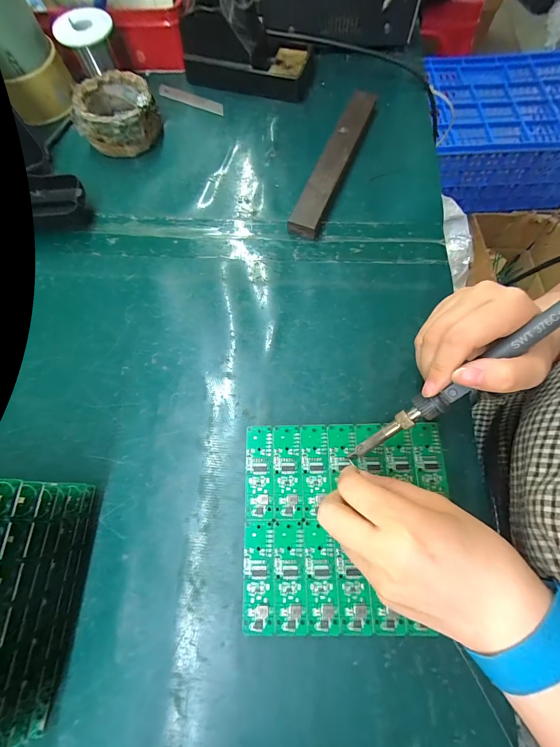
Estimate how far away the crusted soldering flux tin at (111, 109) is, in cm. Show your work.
Edge pixels: (71, 115), (161, 115)
Actual span ≈ 10.4 cm
Span in the image = 161 − 71 = 90 px
Focal length ≈ 310 px
Depth = focal length × actual span / span in the image = 310 × 10.4 / 90 = 35.8 cm
